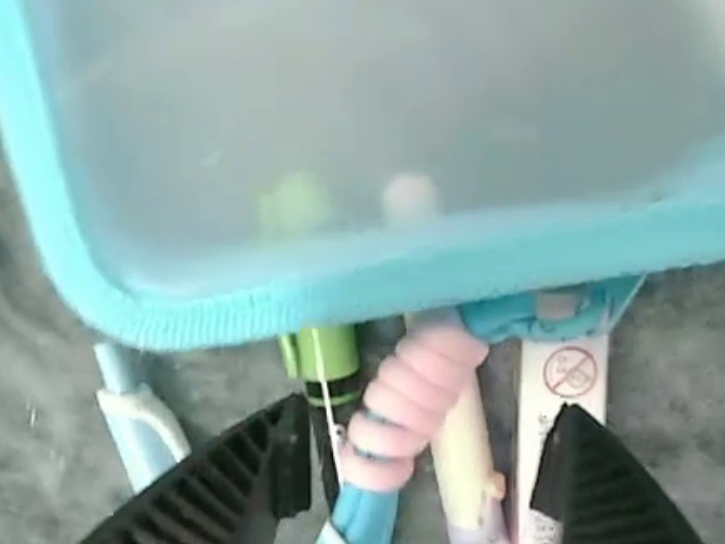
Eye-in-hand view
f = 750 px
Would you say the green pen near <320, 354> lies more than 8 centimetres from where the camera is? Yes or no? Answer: yes
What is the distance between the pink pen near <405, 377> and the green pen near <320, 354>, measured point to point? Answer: about 1.8 centimetres
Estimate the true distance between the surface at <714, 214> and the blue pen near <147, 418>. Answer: about 11.9 centimetres
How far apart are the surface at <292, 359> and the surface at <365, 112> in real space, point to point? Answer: about 5.2 centimetres
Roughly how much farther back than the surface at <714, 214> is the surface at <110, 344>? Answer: about 3.7 centimetres
